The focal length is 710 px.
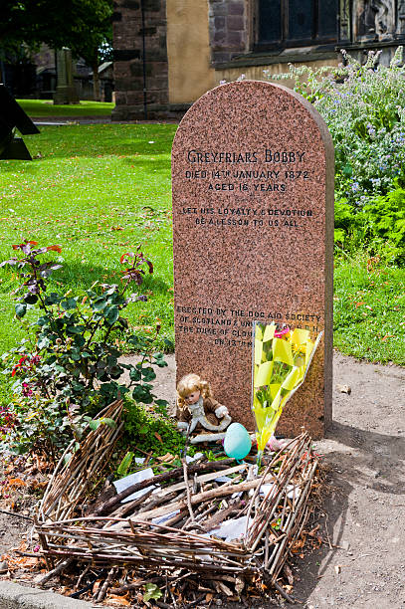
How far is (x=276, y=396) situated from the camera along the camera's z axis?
147 inches

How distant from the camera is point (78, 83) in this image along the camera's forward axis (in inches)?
2044

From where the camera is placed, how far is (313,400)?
13.9ft

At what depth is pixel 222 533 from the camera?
10.7 feet

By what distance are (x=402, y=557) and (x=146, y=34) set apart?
18.5 meters

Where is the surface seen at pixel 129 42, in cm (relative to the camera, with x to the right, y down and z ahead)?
(-201, -727, 1981)

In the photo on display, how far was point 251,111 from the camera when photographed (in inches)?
158

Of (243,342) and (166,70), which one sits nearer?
(243,342)

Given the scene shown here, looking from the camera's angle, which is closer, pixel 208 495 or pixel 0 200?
pixel 208 495

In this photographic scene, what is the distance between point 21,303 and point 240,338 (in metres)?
1.32

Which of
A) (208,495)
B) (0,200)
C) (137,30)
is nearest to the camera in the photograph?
(208,495)

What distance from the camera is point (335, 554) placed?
10.8 feet

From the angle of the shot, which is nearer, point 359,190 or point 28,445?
point 28,445

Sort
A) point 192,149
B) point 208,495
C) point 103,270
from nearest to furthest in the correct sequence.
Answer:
point 208,495 → point 192,149 → point 103,270

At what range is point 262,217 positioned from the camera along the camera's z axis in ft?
13.5

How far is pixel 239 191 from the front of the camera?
414 cm

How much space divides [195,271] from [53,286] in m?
3.13

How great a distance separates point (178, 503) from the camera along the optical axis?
3.49 meters

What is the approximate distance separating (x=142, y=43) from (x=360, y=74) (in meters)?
10.9

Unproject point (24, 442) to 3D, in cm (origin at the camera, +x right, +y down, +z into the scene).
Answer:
(-99, 76, 396)

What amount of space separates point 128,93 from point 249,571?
19.1 m

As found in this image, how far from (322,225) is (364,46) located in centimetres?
1114

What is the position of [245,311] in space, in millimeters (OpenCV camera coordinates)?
(259, 45, 4324)
